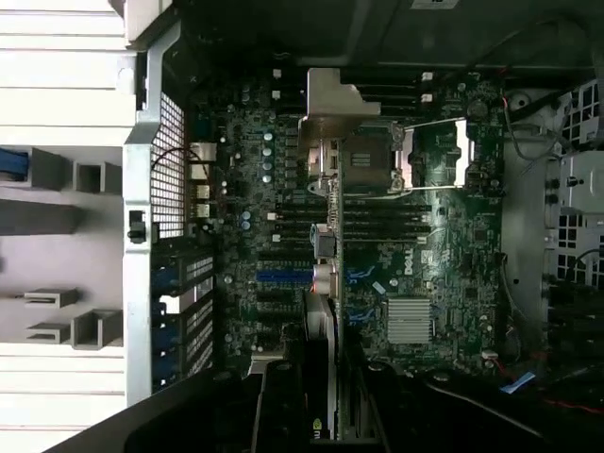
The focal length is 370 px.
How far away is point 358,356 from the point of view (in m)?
0.126

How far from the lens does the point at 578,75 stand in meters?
0.367

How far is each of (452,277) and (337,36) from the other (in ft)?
0.823

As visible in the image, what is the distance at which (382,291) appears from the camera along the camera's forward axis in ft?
1.217

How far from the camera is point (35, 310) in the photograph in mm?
384

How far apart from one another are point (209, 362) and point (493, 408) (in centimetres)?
31.1

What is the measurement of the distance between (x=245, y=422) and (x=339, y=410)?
1.71 inches

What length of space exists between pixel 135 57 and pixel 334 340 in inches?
8.47

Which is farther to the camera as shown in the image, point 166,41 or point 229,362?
point 229,362

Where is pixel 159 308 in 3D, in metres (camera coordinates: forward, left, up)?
(0.260, 0.100, -0.054)

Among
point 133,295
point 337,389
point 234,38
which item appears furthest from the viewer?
point 234,38

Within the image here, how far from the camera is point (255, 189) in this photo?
0.369 m

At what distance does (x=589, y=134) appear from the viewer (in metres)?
0.341

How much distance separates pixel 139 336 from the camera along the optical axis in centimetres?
22.2

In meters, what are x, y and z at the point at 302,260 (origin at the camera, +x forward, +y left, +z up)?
(0.369, -0.001, -0.030)

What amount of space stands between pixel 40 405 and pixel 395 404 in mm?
451

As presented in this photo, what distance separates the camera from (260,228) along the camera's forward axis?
370mm

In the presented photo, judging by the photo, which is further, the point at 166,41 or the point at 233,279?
the point at 233,279

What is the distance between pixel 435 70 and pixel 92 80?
35.3cm

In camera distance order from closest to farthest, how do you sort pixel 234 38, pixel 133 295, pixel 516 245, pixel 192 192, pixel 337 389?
pixel 337 389
pixel 133 295
pixel 234 38
pixel 192 192
pixel 516 245

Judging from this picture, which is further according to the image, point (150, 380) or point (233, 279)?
point (233, 279)

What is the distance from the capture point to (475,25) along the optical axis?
28.7 centimetres

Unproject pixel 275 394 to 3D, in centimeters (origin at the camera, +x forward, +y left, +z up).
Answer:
(9.3, 0.7, -4.1)
